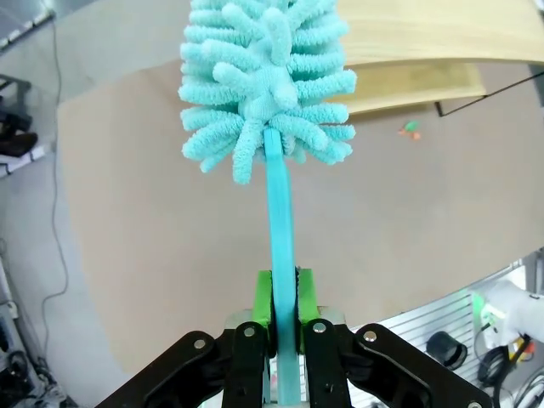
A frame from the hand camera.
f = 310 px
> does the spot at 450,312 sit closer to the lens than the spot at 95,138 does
no
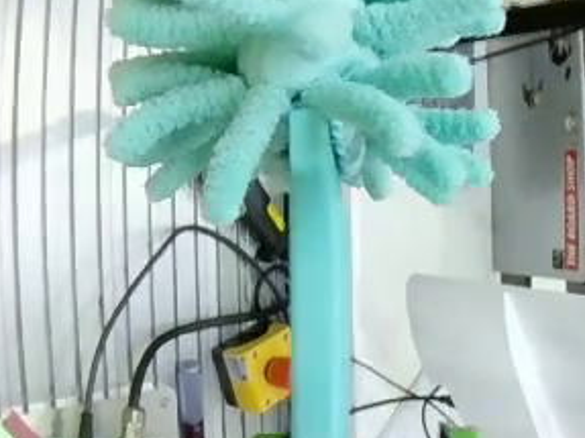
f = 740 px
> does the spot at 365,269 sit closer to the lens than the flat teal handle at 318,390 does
no
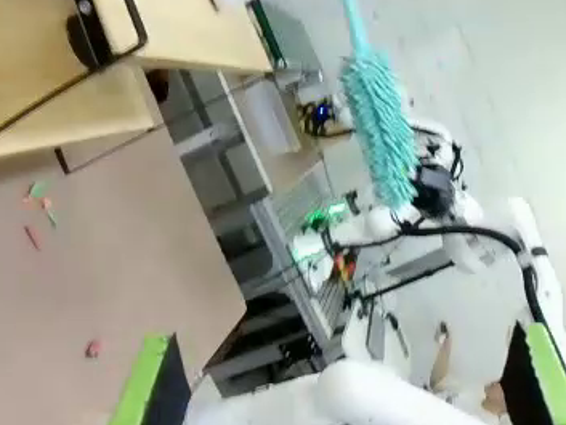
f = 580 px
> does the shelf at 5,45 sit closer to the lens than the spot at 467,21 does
yes
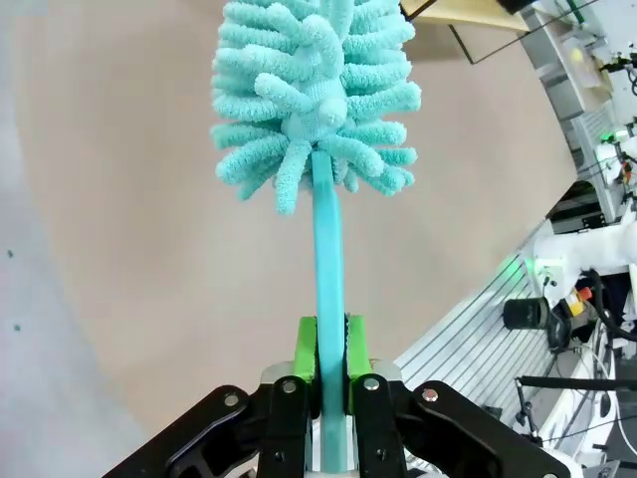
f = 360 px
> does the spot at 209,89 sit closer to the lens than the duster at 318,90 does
no
